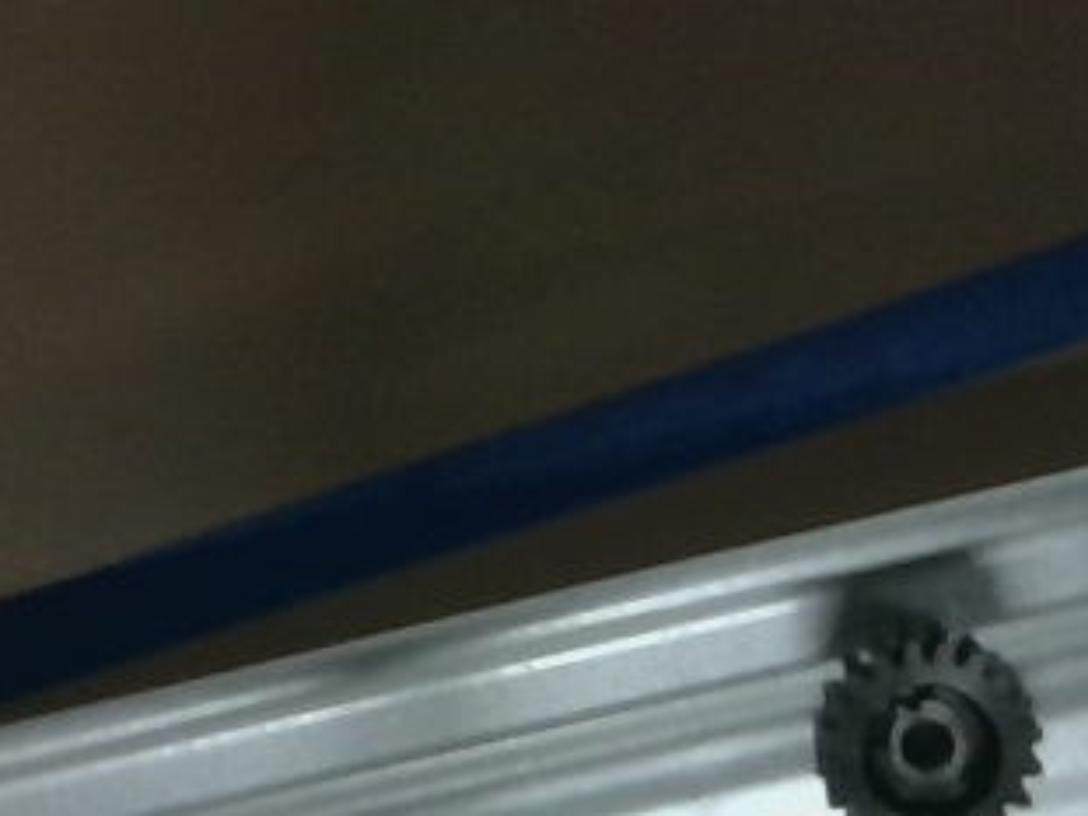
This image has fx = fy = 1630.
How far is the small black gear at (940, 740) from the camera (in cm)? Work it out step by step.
True size ≈ 2.1 cm
Opposite edges: (827, 783), (1030, 707)
Size in the image = sqrt((1030 - 827)^2 + (783 - 707)^2) = 217 px
Depth = focal length * true size / size in the image = 1630 * 2.1 / 217 = 15.8 cm
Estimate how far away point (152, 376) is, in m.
0.161
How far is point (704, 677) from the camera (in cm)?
16.4
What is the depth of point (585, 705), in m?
0.165
